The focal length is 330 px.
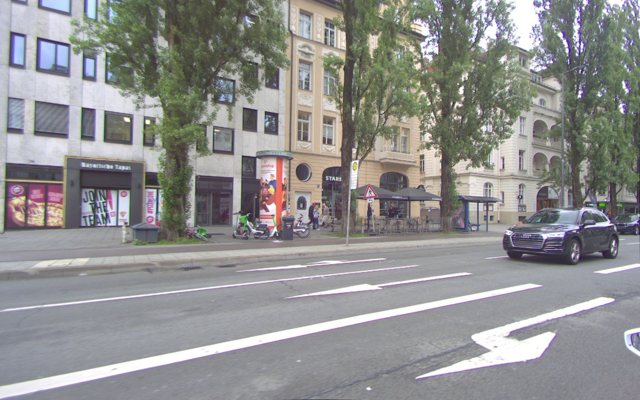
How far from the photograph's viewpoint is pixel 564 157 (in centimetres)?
3632

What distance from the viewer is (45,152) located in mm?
17818

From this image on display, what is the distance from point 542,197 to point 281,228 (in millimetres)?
42002

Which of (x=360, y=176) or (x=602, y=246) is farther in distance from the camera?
(x=360, y=176)

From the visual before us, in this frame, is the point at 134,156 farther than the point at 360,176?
No

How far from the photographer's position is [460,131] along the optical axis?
887 inches

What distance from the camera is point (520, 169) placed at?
129 feet

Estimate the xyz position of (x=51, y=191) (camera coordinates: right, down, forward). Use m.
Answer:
(-14.84, -0.59, 17.99)

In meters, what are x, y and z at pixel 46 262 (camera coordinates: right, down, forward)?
(-6.61, 1.39, 7.86)

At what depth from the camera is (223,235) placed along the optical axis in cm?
1567

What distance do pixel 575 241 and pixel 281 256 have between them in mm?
9036

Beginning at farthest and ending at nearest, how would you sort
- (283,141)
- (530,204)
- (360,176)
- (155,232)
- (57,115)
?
(530,204) > (360,176) > (283,141) > (57,115) > (155,232)

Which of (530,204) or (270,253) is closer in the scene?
(270,253)

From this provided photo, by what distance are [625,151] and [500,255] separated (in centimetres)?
4631

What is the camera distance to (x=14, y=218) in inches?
677

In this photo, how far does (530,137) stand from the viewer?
4056cm

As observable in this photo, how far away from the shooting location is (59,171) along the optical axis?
713 inches

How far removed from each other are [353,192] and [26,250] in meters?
13.9

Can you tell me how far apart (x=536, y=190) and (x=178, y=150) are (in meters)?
43.4

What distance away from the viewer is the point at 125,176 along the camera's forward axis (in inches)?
777

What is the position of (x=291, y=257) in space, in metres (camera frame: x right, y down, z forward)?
(-0.98, 1.68, 10.46)

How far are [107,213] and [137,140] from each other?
180 inches

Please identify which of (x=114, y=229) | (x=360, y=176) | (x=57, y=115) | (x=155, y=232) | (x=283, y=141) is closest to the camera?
(x=155, y=232)
